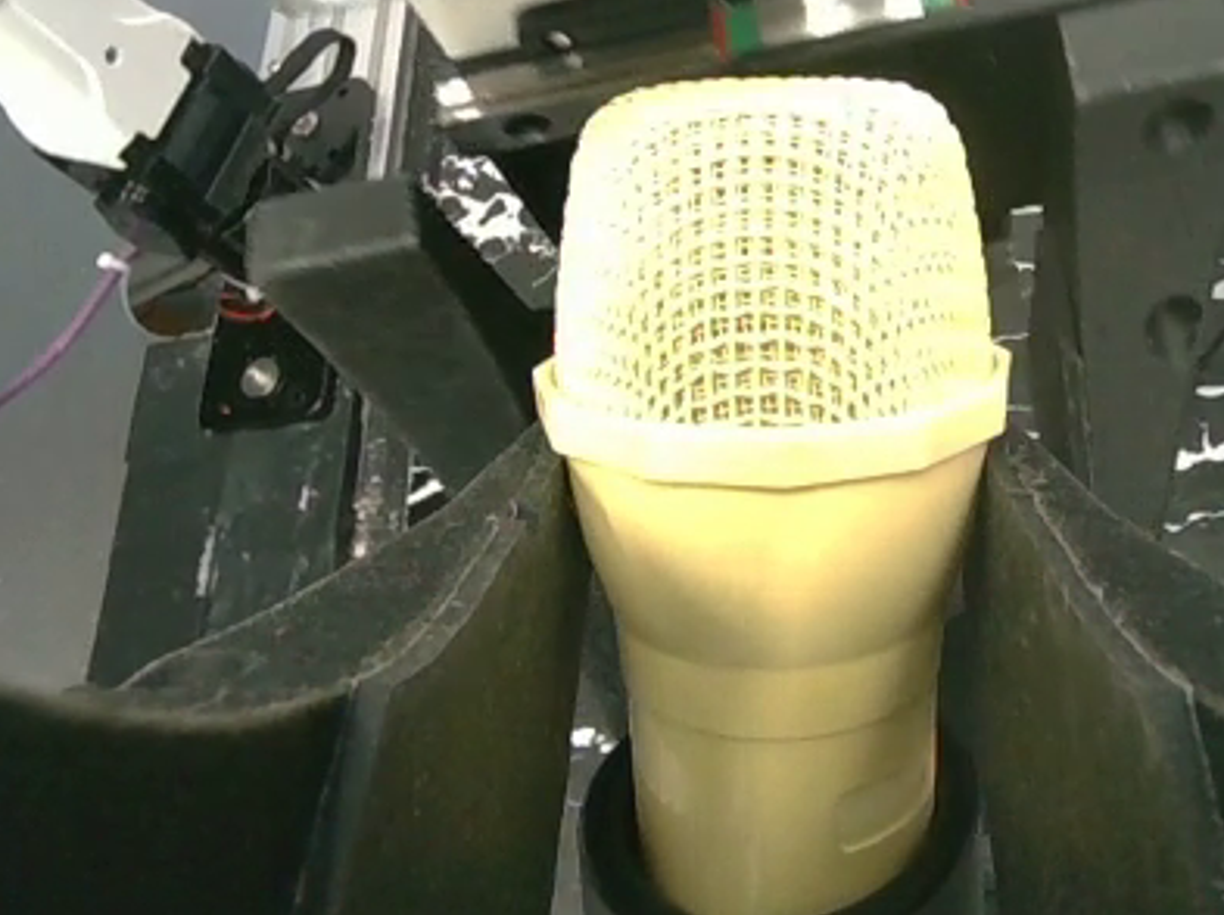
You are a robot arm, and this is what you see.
How wide is the cream microphone at (777, 375) where the fingers would close on it (cm)? Round it.
roughly 4 cm
Distance of the cream microphone at (777, 375) from the lens (cm)? Round it.
roughly 11 cm
